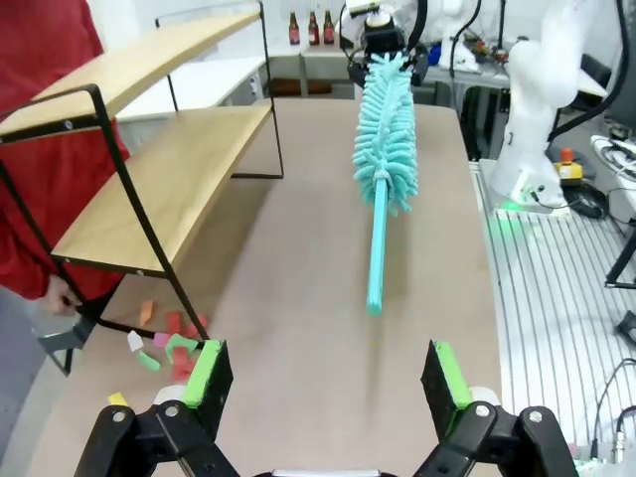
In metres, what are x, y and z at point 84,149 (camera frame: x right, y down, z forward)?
(-0.469, -0.188, 0.587)

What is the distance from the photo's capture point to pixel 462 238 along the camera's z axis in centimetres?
58.4

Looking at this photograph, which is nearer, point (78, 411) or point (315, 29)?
point (78, 411)

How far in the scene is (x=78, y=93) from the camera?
0.887 ft

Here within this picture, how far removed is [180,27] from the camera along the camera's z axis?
18.14 inches

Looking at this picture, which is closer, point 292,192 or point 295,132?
point 292,192

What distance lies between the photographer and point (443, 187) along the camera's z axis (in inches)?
27.08

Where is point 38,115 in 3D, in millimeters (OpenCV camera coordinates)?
(-273, -124, 252)

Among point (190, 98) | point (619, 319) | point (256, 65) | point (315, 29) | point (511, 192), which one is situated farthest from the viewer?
point (315, 29)

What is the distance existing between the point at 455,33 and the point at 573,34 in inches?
53.51

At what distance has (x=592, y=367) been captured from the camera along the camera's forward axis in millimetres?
520

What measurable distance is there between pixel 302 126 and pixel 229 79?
1.835 feet

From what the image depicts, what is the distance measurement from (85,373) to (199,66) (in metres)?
1.442

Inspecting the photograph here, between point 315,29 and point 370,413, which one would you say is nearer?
point 370,413

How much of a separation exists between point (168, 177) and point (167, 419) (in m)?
0.445

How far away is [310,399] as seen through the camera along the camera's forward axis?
0.405 m

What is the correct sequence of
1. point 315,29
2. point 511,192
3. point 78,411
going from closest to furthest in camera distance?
point 78,411
point 511,192
point 315,29

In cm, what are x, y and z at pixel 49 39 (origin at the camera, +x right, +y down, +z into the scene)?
(-48.6, -36.5, 42.7)

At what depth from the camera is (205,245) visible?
1.987 feet

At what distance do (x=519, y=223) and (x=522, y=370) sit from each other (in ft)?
1.331

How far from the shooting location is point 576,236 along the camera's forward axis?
2.511 feet

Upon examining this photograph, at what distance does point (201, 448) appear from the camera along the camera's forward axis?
0.083m

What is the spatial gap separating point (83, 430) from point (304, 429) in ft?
0.997
